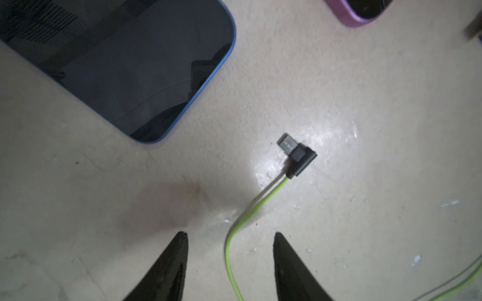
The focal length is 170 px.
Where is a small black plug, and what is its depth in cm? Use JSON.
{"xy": [302, 155], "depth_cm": 9.8}
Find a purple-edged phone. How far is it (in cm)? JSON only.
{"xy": [355, 13], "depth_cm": 7.9}
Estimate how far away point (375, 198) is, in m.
0.115
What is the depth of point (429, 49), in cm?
9.1
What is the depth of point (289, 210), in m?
0.108
